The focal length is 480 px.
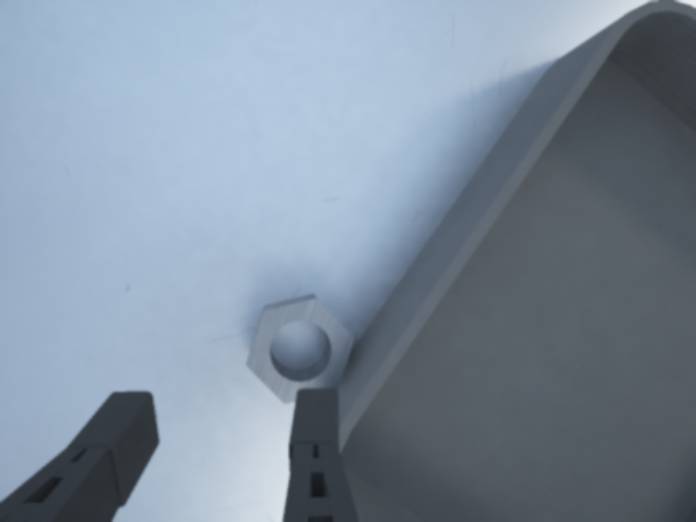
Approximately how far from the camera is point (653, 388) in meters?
0.235

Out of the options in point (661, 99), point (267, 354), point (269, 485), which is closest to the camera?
point (267, 354)

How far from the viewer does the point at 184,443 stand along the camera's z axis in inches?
8.03

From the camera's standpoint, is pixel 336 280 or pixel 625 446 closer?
pixel 336 280

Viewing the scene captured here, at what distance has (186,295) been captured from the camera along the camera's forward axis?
7.98 inches

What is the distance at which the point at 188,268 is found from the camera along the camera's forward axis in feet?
0.665

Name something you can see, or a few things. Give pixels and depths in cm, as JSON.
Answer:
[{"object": "nut", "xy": [307, 375], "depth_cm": 19.8}, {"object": "tray", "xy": [549, 310], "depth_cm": 22.6}]

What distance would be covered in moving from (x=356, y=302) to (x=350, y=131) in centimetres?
7.6

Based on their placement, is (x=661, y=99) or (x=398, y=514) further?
(x=661, y=99)

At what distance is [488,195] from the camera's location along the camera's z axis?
184 millimetres

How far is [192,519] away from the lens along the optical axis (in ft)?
0.673

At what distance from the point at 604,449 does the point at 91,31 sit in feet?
0.975

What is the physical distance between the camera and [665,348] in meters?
0.236

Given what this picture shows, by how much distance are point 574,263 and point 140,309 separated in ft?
0.649

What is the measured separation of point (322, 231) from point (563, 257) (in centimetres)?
11.5

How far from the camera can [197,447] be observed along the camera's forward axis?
20.5 centimetres

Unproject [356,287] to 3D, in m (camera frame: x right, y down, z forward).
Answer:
(0.004, 0.012, 0.214)

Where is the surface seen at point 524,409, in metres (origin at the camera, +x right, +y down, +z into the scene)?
(0.083, 0.070, 0.225)
